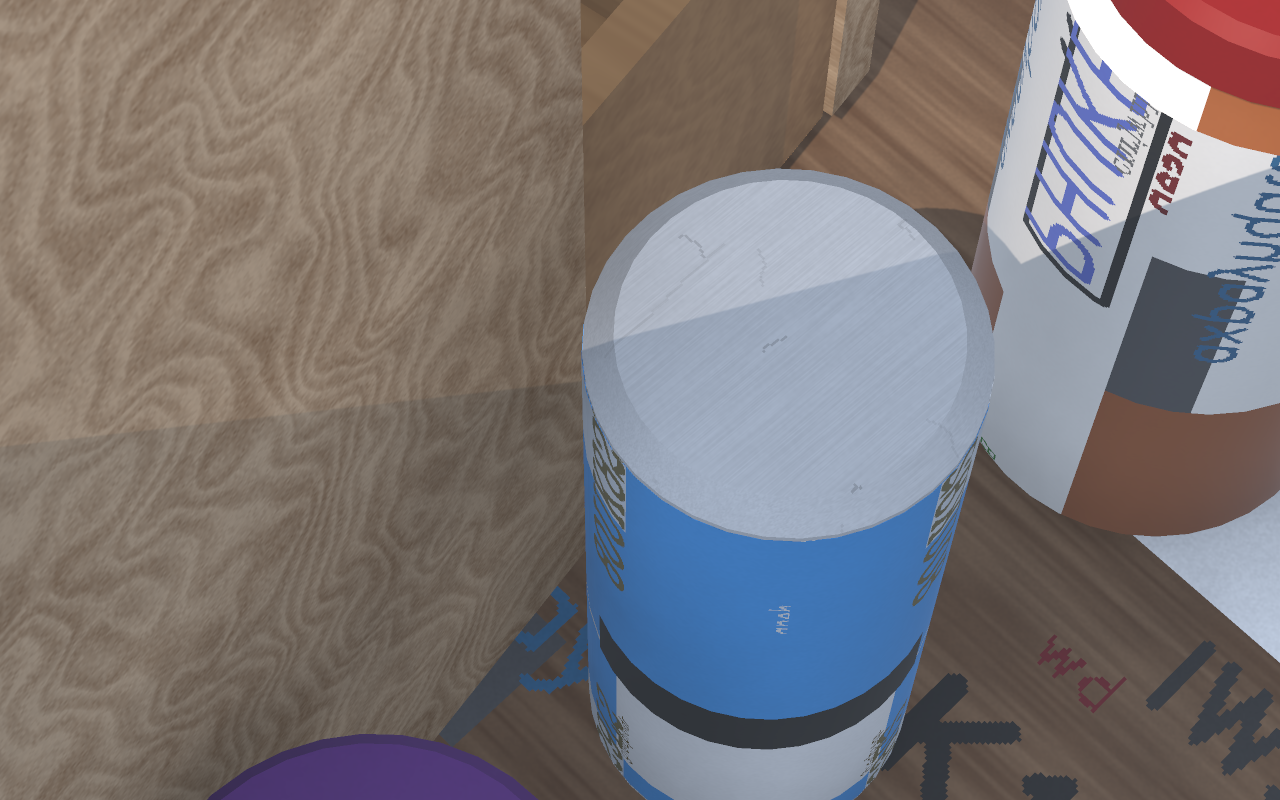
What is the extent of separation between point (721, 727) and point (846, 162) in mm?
143

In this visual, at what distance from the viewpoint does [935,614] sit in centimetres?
49.4

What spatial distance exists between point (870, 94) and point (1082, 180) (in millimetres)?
133

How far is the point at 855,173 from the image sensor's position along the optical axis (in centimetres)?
53.2

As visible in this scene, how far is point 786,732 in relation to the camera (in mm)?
426

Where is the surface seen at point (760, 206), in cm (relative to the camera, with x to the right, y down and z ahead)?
(1.6, -2.5, 37.5)

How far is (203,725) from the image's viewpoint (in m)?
0.379

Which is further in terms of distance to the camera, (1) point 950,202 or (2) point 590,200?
(1) point 950,202

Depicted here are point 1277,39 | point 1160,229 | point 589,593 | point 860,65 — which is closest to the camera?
point 1277,39

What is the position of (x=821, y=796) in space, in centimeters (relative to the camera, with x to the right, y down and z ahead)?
(2.9, 6.3, 46.1)

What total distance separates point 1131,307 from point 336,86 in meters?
0.165

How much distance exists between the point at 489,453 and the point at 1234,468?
0.130 metres

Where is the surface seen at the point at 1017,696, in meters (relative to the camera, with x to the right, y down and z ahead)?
(0.064, 0.050, 0.488)

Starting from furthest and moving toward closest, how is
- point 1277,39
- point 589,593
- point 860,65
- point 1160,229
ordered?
point 860,65 → point 589,593 → point 1160,229 → point 1277,39

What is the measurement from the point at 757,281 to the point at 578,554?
5.33 inches

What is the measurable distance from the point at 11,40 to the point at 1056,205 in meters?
0.215

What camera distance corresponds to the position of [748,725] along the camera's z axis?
42.3cm

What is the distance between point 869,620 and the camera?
0.393 metres

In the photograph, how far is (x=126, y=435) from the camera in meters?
0.305

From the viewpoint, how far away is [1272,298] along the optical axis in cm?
41.5

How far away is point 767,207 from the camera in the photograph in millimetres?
375

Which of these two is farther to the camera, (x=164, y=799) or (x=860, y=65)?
(x=860, y=65)
